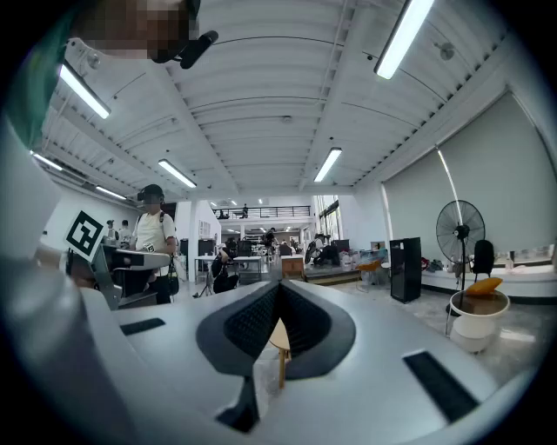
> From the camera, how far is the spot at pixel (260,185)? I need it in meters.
It's 3.96 m away.
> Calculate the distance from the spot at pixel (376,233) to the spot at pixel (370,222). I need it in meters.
Looks like 0.41 m.
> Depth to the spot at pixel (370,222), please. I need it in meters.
3.44 m or so.
